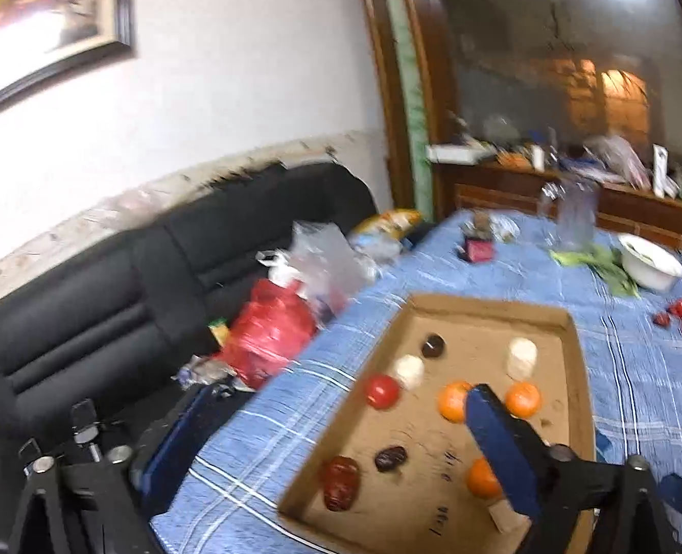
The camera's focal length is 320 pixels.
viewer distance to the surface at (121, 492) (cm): 4.5
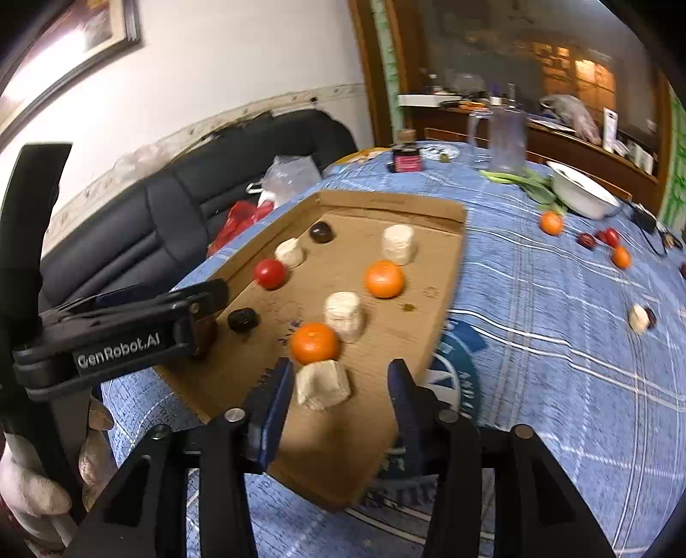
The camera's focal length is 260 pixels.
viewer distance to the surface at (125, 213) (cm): 74.6
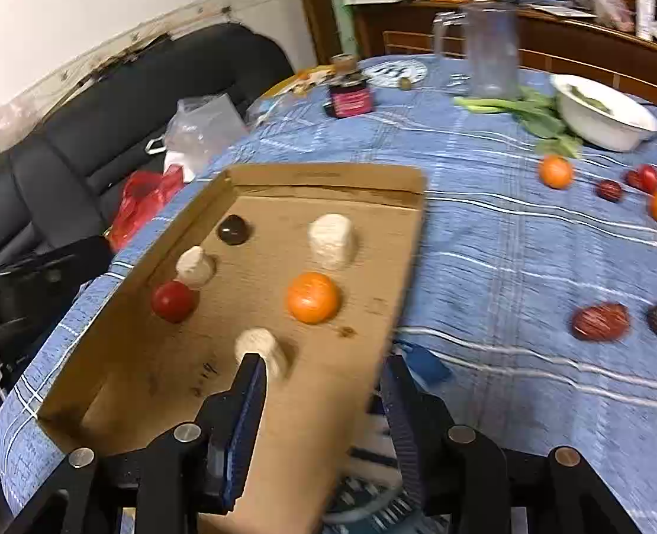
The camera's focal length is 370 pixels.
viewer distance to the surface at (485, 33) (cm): 36.2
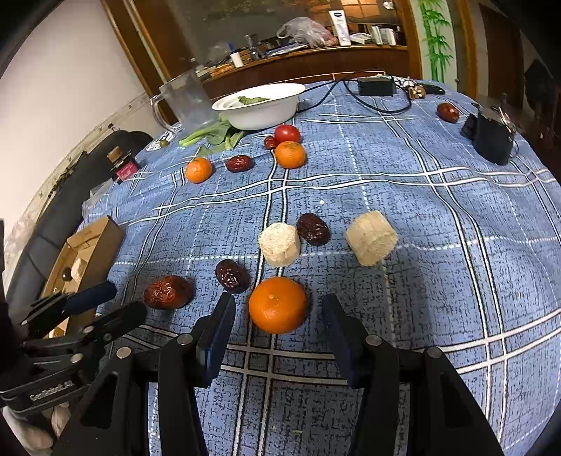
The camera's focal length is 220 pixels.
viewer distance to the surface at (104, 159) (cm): 88.4
